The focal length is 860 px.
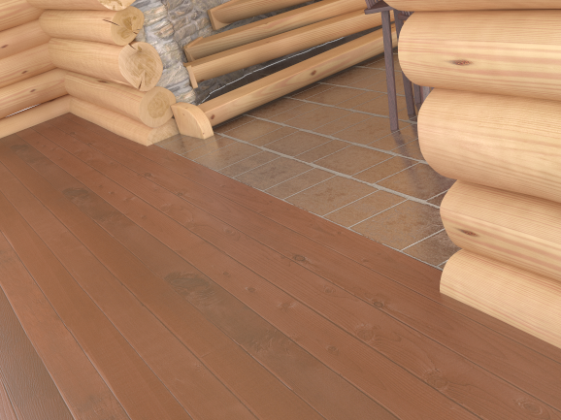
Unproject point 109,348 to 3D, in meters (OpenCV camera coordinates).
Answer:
(-0.83, 0.67, 4.17)

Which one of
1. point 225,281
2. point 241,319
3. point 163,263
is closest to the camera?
point 241,319

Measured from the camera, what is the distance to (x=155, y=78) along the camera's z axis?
754 cm

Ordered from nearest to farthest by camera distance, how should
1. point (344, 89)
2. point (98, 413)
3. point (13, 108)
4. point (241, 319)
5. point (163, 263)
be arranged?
point (98, 413), point (241, 319), point (163, 263), point (344, 89), point (13, 108)

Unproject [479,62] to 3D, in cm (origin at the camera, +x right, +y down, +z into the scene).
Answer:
(69, -51, 301)

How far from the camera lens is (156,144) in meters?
7.69

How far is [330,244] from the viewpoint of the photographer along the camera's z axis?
14.9ft

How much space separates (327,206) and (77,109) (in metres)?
5.66

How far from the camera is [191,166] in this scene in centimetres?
671

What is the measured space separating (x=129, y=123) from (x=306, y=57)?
7.21 feet

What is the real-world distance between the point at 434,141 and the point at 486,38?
1.86 ft

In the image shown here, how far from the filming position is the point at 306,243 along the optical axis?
4.66 meters

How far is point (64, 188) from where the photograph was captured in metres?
7.18

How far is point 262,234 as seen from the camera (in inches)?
196

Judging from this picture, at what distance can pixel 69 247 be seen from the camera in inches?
226

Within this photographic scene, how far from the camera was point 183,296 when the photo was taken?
4.48 m

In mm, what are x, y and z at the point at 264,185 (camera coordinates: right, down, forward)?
(-107, -161, 5770)

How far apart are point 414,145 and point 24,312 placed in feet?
8.68

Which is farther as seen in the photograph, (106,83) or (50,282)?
(106,83)

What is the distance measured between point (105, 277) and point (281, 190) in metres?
1.28

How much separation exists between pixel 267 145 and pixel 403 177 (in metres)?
1.72

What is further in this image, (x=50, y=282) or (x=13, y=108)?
(x=13, y=108)

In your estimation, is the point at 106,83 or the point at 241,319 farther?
the point at 106,83
